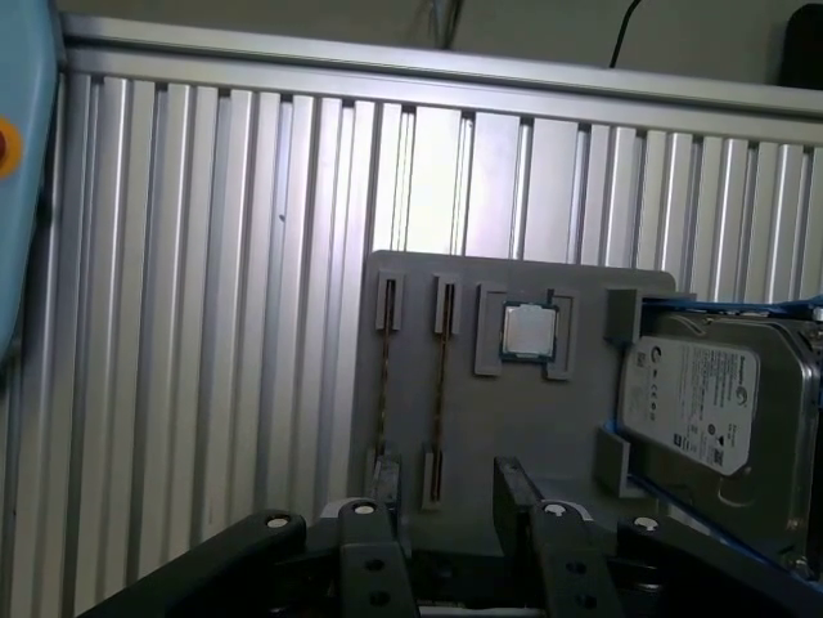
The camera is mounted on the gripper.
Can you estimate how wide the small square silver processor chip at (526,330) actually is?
3.4 centimetres

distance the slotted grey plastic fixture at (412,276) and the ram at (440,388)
7.4 centimetres

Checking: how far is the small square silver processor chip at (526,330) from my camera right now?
32.2 centimetres

